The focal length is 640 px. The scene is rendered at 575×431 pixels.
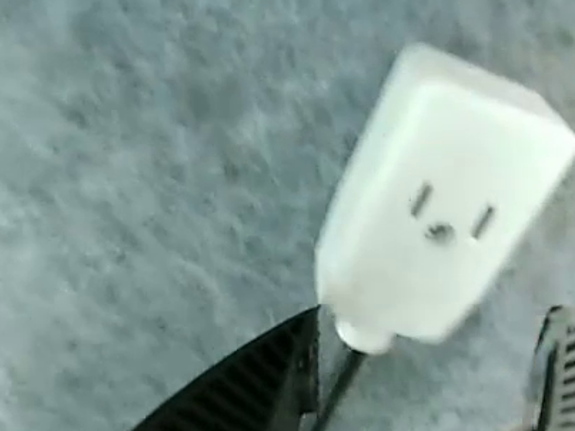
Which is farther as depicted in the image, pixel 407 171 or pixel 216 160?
pixel 216 160

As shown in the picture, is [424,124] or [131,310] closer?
[424,124]

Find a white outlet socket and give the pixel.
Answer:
(443,221)

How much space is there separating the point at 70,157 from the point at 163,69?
0.082 feet

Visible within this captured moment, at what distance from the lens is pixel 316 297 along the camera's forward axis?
139 mm

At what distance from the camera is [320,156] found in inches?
4.79

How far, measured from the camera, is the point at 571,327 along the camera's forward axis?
11.1cm

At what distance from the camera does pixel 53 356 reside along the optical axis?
14.8 centimetres

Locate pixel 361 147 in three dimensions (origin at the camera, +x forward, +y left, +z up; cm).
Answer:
(11.7, -1.3, 1.2)

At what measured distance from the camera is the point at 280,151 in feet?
0.399

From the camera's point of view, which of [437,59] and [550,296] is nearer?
[437,59]

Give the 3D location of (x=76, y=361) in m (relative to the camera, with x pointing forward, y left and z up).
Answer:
(0.149, 0.047, -0.033)

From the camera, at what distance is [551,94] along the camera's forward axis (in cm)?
11.5

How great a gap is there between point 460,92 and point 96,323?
9.2 cm

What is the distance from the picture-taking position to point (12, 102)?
11.8 cm

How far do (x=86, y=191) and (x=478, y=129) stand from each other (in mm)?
74

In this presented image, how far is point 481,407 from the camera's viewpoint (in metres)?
0.157
